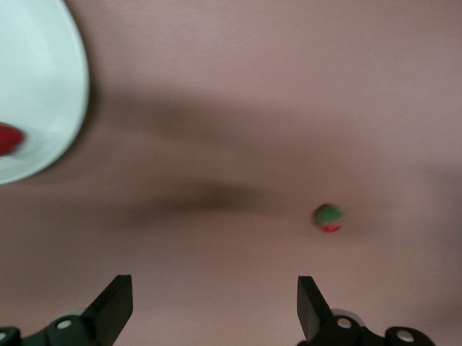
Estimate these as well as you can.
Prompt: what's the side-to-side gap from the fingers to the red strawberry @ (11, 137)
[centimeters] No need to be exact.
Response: 17 cm to the left

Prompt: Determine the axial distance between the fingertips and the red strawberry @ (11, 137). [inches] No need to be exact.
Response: 3 in

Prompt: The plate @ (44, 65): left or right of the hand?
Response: left

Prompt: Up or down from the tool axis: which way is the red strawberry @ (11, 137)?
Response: up

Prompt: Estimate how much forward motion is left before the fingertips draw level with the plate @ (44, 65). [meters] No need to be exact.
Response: 0.07 m

